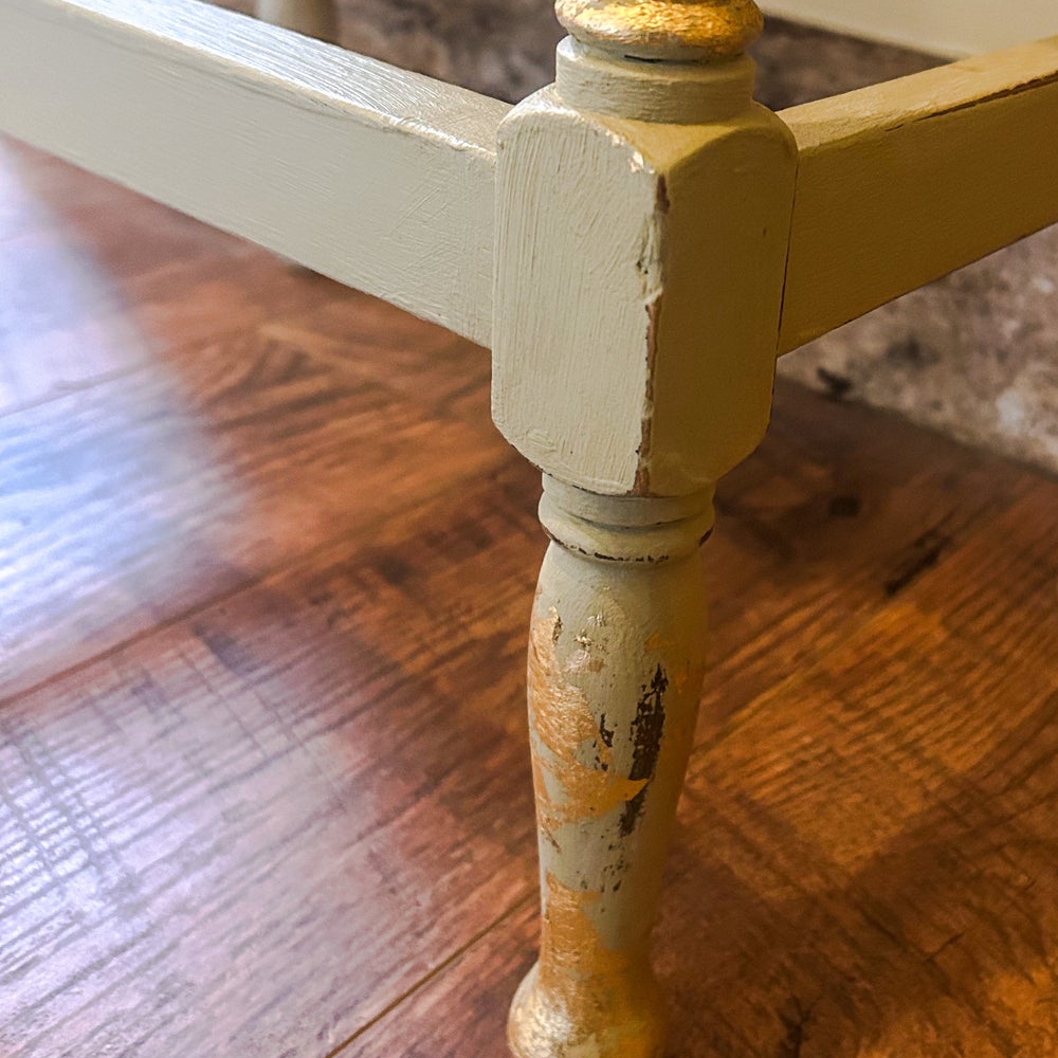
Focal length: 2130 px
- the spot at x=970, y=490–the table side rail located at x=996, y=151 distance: 12 inches
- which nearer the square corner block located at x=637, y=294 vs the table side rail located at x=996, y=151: The square corner block
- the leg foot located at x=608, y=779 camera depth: 18 inches
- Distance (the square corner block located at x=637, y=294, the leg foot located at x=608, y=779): 5 inches
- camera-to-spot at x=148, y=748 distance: 23 inches
